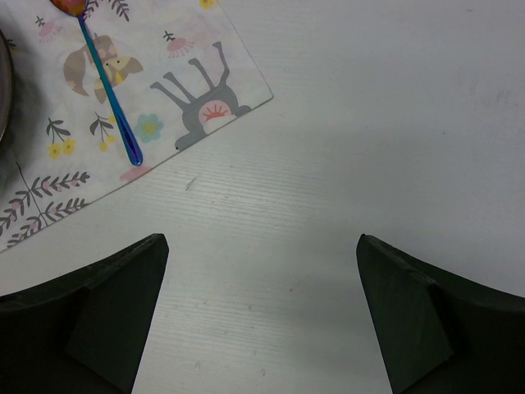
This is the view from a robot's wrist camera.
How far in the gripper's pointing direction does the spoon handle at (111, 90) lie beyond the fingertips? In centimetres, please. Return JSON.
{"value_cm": 17.4}
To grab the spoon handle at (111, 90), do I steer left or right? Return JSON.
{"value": "left"}
